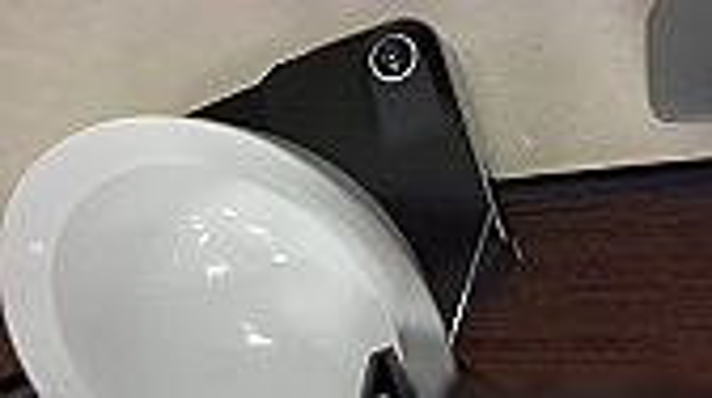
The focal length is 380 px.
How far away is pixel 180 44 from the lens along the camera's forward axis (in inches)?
34.43

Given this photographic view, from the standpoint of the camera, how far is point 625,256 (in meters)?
0.619

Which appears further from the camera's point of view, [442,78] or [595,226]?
[595,226]

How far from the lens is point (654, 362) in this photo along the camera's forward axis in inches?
23.53

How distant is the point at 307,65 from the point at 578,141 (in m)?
0.460

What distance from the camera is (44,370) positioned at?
174 mm

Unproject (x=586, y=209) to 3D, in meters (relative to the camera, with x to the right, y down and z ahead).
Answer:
(0.388, 0.018, 0.641)

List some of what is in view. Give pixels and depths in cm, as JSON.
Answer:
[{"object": "glossy white bowl", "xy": [214, 277], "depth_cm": 18.2}]

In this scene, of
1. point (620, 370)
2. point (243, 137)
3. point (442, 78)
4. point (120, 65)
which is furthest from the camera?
point (120, 65)

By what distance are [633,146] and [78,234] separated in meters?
0.726

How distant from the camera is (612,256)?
2.051 feet

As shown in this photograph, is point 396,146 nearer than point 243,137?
No

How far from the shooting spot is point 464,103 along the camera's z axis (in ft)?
1.501

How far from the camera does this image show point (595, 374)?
62.4 cm

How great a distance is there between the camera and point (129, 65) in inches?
36.22

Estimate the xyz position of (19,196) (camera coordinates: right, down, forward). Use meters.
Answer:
(-0.141, -0.001, 0.160)

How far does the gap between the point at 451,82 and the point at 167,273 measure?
1.182ft

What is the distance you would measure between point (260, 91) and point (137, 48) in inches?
22.92
